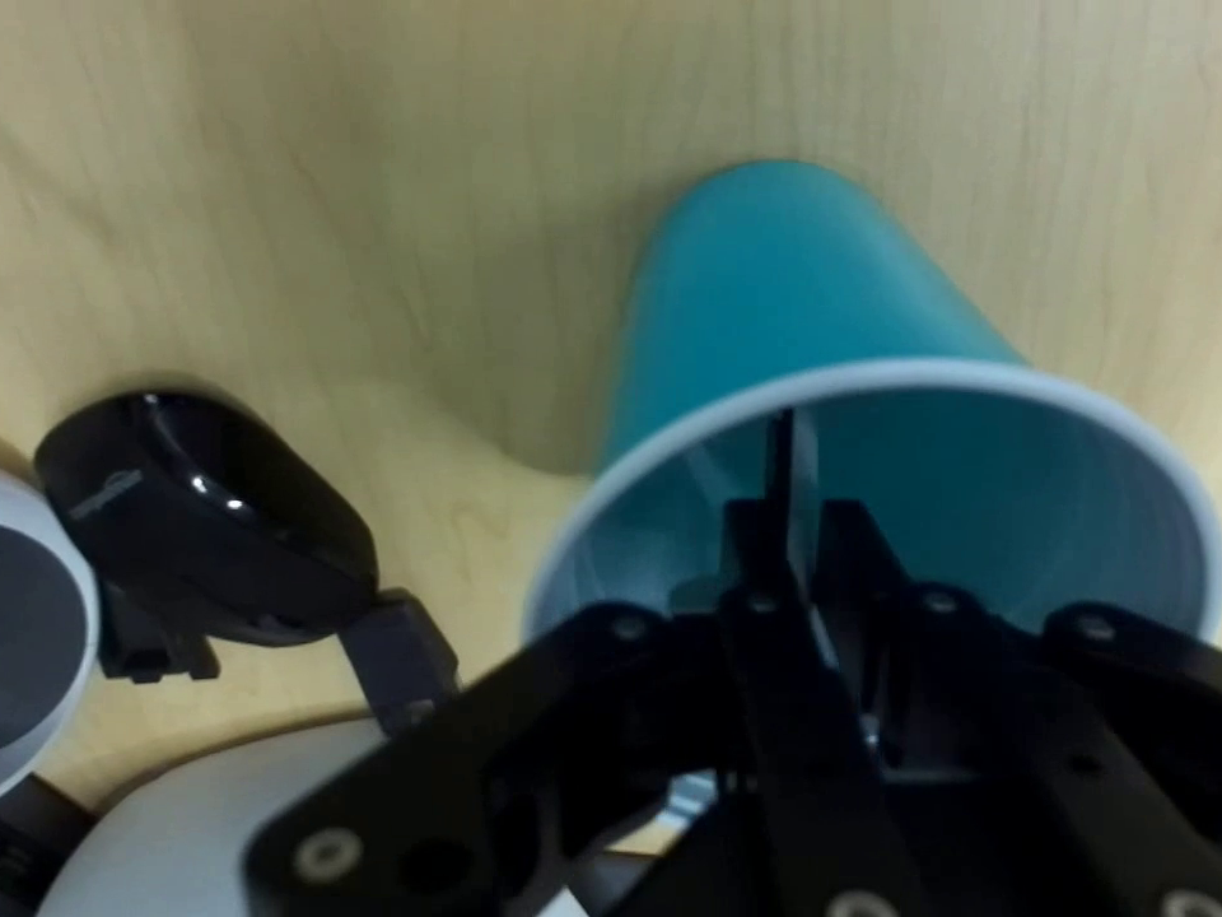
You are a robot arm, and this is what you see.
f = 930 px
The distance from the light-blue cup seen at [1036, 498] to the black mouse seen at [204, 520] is 7.4 inches.
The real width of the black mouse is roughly 2.2 inches.
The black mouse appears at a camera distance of 9.1 inches.
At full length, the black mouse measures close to 3.4 inches.
